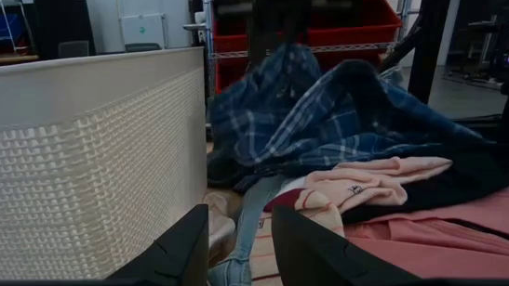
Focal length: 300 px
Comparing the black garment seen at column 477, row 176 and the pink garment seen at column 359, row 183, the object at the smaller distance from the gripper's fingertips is the pink garment.
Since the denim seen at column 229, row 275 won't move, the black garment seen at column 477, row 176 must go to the left in the image to meet it.
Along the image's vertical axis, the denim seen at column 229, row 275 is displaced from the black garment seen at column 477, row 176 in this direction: down.
